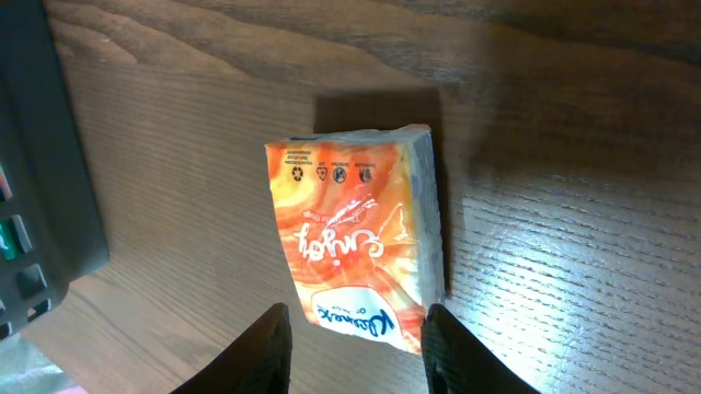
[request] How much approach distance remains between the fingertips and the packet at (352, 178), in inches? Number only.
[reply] 0.9
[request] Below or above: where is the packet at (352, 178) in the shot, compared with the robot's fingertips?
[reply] Above.
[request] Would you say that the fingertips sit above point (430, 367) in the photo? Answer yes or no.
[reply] Yes.
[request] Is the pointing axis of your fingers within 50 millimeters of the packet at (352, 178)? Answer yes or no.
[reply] Yes.
